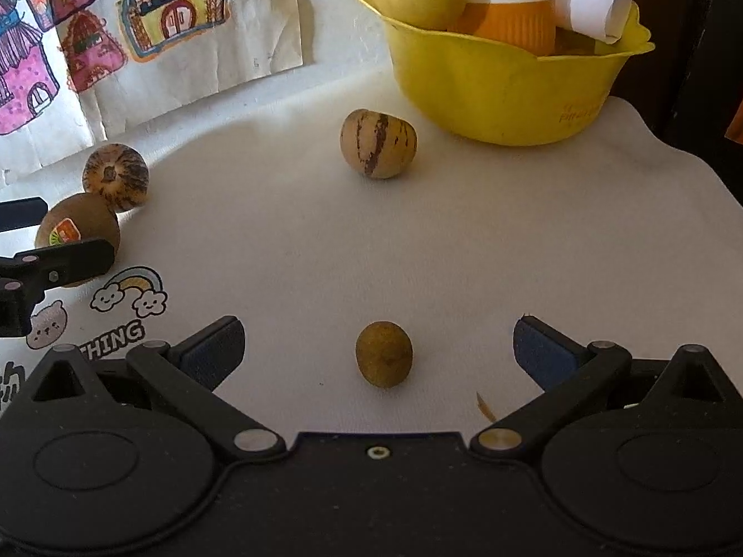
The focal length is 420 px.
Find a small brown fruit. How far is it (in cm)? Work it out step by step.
Location: (383, 354)
Edges: (355, 355), (413, 355)
Span in pixels = 413 − 355 = 58 px
True span ≈ 2.5 cm
Distance = focal length × true span ÷ span in pixels = 420 × 2.5 ÷ 58 = 18.1 cm
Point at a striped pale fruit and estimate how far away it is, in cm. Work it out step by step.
Location: (378, 143)
Edges: (339, 136), (415, 155)
Span in pixels = √((415 − 339)² + (155 − 136)²) = 78 px
True span ≈ 4.9 cm
Distance = focal length × true span ÷ span in pixels = 420 × 4.9 ÷ 78 = 26.4 cm
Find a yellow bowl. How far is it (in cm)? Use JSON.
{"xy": [496, 86], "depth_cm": 23.0}
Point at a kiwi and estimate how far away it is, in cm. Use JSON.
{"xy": [78, 228], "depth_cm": 19.8}
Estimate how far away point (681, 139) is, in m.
0.482
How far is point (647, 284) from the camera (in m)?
0.208
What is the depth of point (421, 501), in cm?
4.4
